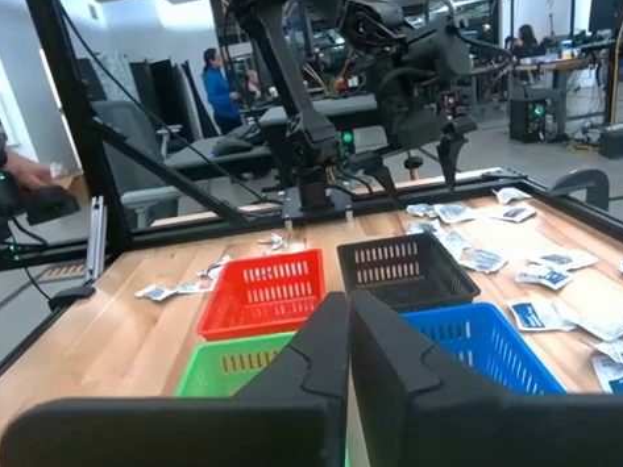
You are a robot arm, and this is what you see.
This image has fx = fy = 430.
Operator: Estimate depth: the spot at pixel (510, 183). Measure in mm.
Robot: 773 mm
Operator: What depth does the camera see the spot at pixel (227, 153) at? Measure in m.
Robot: 1.314 m
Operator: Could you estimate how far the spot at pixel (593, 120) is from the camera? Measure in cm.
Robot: 351.6 cm
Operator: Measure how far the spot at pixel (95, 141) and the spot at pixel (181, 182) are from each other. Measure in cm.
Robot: 15.0 cm
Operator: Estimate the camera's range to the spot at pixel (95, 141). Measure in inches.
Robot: 27.0 in
